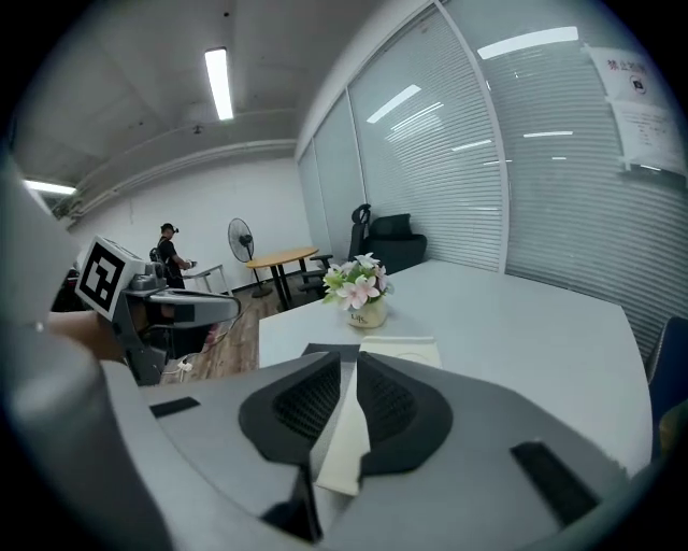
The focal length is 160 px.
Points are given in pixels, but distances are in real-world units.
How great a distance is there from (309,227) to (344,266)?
3011 millimetres

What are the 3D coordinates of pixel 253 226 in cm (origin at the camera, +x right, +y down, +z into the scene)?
(-185.3, -91.2, 286.5)

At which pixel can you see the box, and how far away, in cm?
[401,351], 26.2 cm

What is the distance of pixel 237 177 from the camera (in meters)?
2.527

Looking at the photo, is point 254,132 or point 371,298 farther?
point 254,132

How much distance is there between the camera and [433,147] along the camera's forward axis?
70.4cm

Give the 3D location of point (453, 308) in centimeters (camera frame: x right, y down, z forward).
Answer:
(33.3, 11.2, 45.4)

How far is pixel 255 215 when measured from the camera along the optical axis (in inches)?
111.73

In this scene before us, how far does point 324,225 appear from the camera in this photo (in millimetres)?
2455

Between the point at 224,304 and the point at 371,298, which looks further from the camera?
the point at 371,298

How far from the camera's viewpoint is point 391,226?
3.523 ft

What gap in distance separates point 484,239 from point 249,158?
12.579 feet

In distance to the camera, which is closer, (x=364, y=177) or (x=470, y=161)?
(x=470, y=161)

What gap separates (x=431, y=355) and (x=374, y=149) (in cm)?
141.1

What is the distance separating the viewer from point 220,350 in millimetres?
1397

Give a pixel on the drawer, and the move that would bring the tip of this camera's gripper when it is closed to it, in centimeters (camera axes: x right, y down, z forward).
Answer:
(347, 351), offset (0.8, 12.3, 23.7)

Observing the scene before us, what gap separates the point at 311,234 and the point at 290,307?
5.511 feet

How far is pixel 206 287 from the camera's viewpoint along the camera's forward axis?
2570mm

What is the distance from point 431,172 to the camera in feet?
2.550
